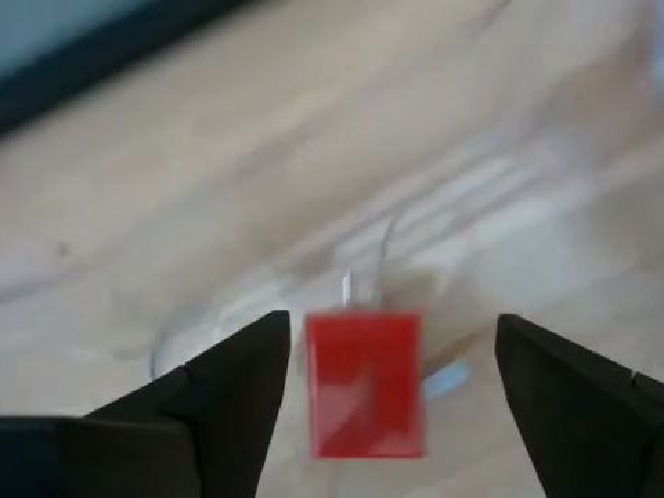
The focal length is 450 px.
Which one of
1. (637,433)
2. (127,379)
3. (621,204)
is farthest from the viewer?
(127,379)

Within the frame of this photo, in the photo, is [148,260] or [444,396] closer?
[444,396]

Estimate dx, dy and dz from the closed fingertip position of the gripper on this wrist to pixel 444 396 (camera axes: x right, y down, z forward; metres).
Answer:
(0.036, 0.046, 0.090)

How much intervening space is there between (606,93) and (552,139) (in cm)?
3.3

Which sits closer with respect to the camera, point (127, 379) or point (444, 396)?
point (444, 396)

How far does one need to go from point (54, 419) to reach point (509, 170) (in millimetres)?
206

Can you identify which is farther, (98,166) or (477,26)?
(98,166)

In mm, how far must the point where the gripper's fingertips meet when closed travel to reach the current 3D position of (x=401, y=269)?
102

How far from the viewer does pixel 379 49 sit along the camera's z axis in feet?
0.725

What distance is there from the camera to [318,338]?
0.176m

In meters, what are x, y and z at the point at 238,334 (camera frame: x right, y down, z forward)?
(-0.019, 0.017, 0.090)

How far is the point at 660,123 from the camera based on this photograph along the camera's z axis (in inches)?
7.81

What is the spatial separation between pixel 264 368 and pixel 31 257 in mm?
208

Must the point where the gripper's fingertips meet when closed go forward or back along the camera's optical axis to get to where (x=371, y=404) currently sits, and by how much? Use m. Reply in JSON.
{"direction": "forward", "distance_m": 0.062}

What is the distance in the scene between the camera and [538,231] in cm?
20.1

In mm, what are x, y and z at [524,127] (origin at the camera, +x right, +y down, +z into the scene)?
(91, -57, 207)

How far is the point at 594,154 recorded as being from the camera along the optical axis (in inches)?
7.92

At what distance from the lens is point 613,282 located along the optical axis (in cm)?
19.4

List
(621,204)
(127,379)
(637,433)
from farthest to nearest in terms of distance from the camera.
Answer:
(127,379), (621,204), (637,433)

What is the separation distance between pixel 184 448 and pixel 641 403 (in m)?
0.062

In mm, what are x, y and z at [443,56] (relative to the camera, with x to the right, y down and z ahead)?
(54, -94, 216)

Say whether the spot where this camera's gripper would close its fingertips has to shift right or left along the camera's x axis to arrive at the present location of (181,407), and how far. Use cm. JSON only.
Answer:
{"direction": "left", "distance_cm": 3.5}

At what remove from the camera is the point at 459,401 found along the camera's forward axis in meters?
0.198

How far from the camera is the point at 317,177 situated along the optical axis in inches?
8.61

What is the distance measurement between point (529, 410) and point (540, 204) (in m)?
0.139

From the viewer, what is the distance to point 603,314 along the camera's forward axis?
0.193 m
